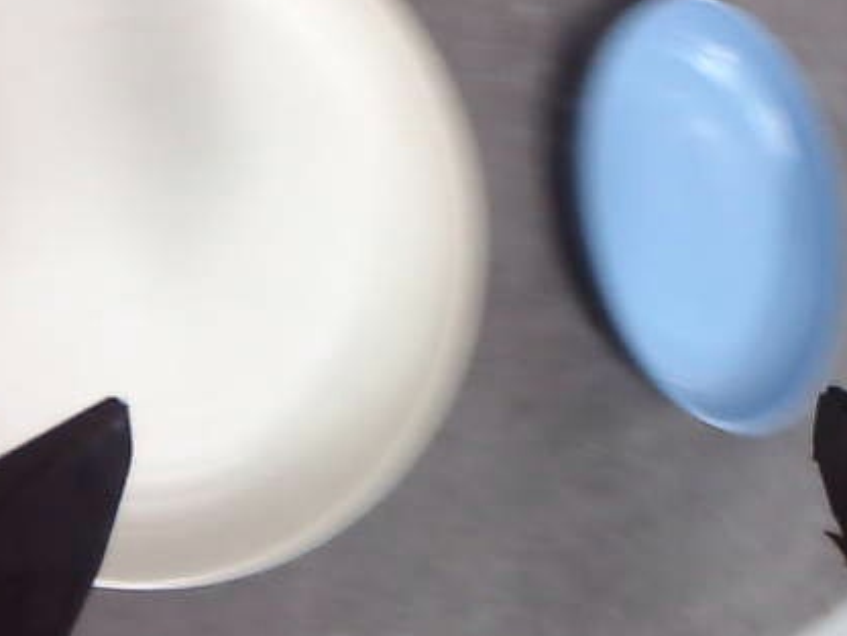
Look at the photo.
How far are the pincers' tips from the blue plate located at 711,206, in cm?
35.1
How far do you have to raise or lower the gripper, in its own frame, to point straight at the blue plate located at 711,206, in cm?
down by 9.3
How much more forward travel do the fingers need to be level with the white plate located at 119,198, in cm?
14.8
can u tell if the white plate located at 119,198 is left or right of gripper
left
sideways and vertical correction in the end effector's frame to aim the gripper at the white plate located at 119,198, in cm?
left by 10.6, down by 2.4
